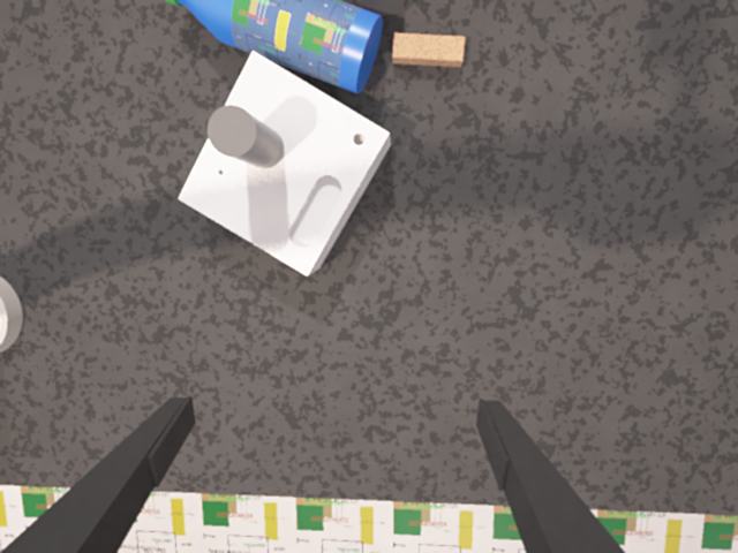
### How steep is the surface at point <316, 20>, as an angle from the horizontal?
4 degrees

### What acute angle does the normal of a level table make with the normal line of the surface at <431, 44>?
0 degrees

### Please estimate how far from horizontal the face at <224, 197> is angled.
0 degrees

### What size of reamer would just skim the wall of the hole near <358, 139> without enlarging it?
10 millimeters

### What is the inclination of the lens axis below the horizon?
81 degrees

